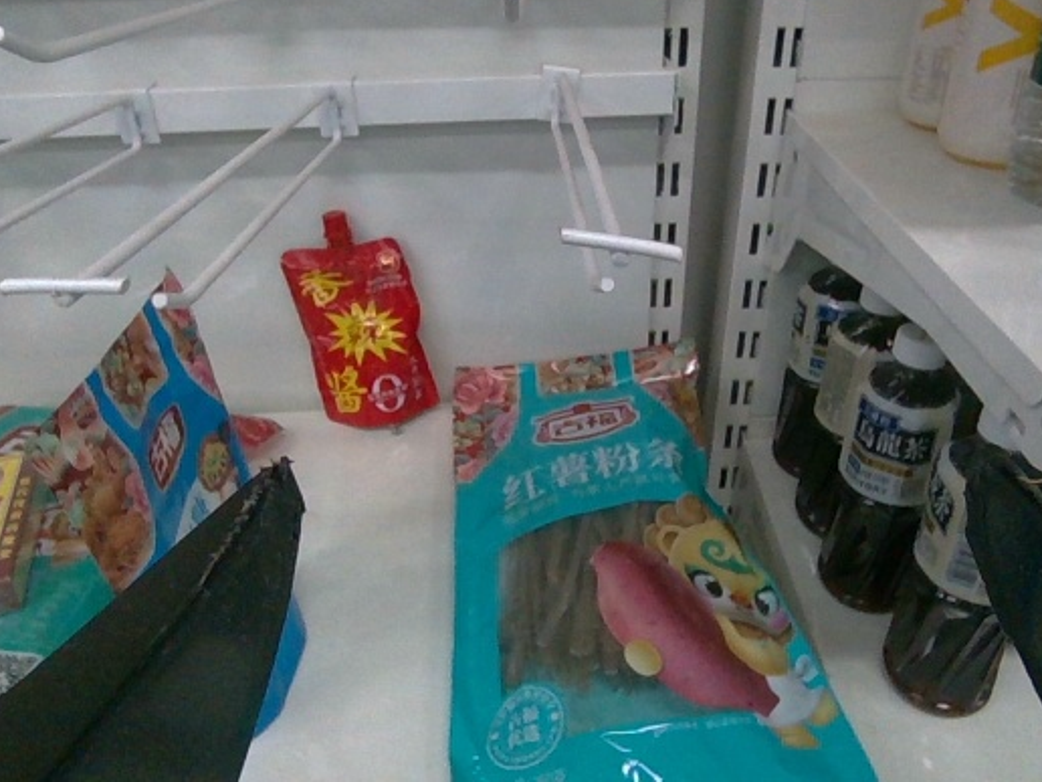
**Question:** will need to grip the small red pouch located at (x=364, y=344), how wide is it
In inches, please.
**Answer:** 3.5 inches.

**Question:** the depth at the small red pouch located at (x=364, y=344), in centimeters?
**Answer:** 63.1 centimeters.

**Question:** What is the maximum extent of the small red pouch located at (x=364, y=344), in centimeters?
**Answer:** 17.8 centimeters.

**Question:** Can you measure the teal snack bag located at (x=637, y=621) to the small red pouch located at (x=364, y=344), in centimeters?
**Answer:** 31.1 centimeters.

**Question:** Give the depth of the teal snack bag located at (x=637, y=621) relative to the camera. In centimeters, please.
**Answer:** 43.3 centimeters.

